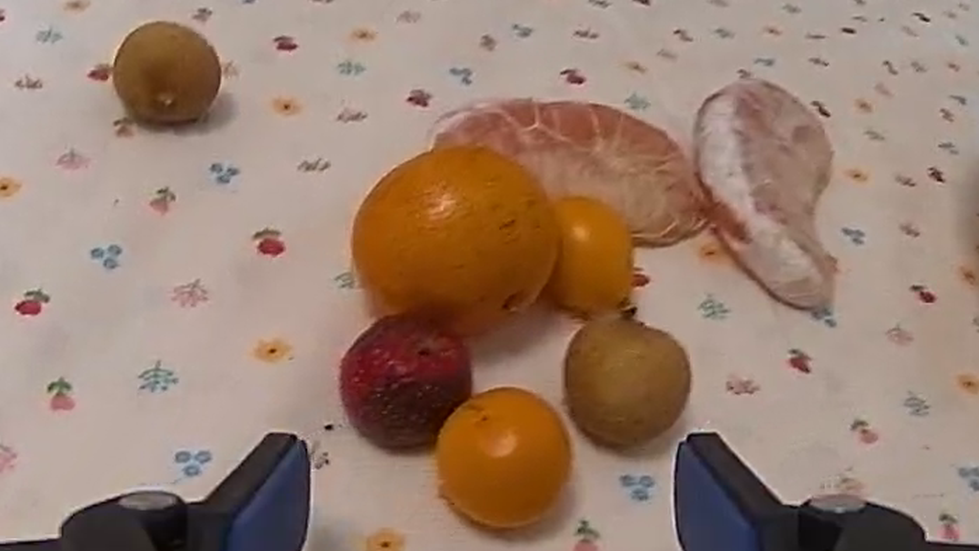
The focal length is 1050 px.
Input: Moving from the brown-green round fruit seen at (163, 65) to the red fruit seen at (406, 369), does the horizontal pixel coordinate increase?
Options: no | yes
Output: yes
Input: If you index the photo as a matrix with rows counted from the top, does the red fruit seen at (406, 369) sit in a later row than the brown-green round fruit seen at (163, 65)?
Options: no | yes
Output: yes
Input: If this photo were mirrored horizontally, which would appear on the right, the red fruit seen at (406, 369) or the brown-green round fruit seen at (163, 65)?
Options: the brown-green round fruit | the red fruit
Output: the brown-green round fruit
